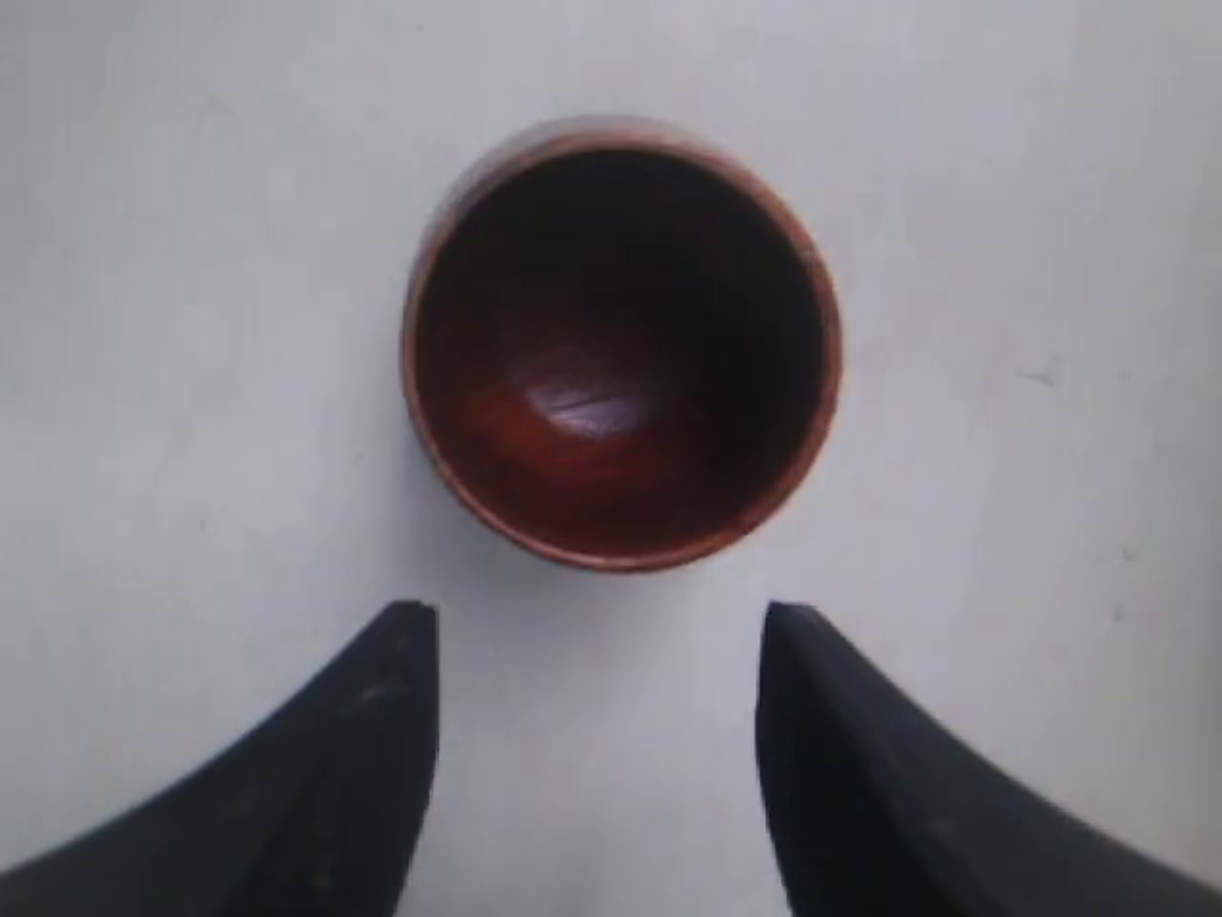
For the wooden cup located at 621,352, the width is 2.6 inches.
